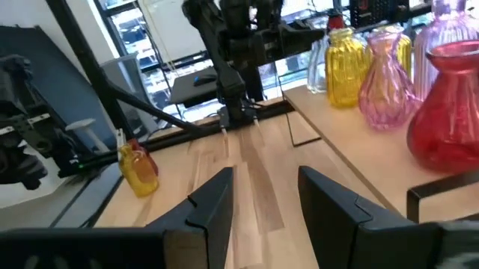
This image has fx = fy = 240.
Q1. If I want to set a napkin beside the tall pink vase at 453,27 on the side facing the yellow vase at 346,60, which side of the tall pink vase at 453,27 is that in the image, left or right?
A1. left

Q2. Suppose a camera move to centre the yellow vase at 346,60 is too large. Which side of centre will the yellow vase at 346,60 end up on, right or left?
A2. left

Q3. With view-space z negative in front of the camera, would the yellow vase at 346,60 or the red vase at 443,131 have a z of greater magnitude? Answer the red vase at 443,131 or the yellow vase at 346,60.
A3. the yellow vase

